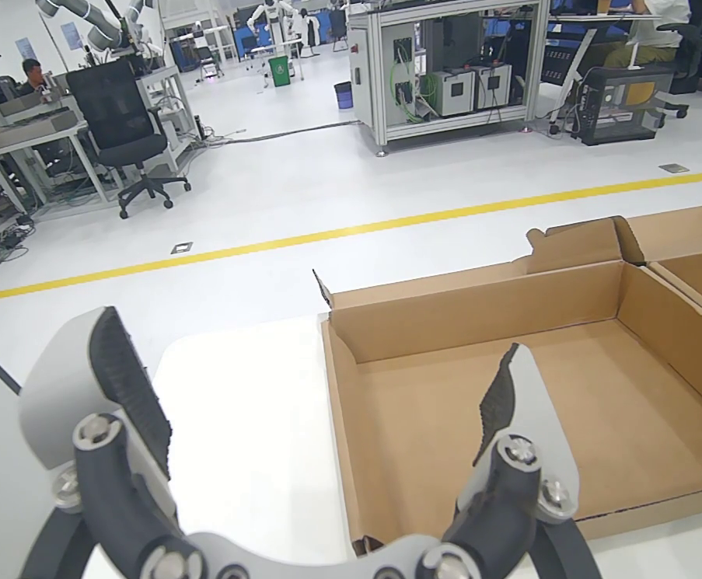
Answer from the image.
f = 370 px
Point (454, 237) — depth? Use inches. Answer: 78.5
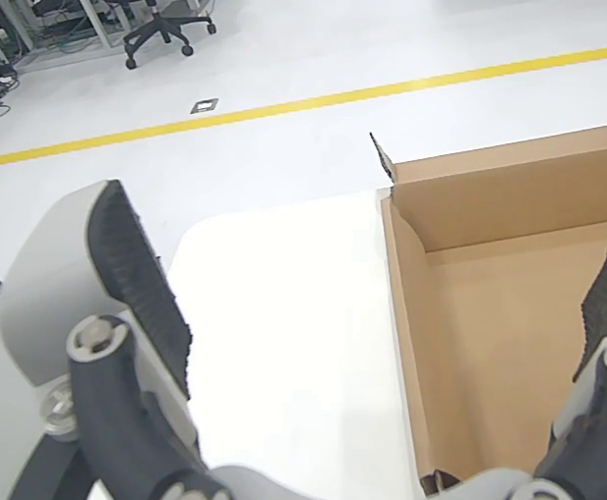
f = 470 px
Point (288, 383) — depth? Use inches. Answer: 14.2
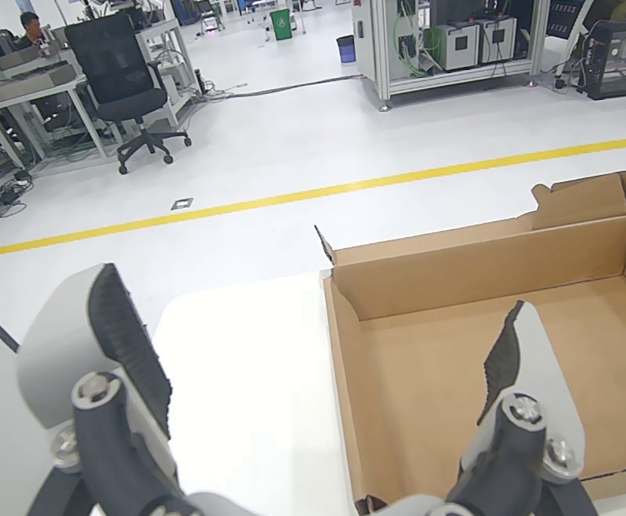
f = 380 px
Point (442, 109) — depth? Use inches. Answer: 110.7
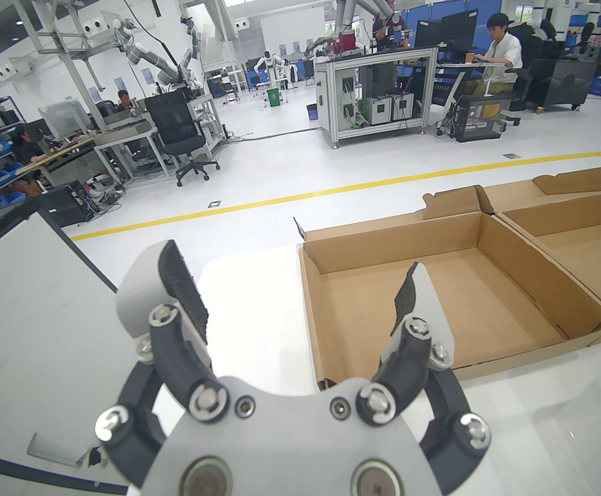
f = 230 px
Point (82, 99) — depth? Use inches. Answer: 136.4
